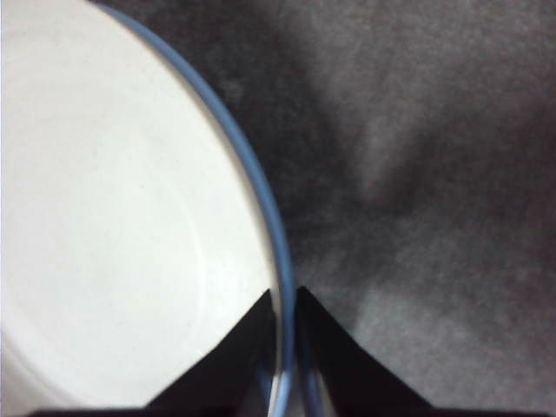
* **the surface at (87,246) z distance from camera:** 0.166 m
* **the surface at (441,174) z distance from camera:** 0.109 m
* **the surface at (186,277) z distance from camera:** 0.147 m
* **the surface at (529,130) z distance from camera:** 0.098 m
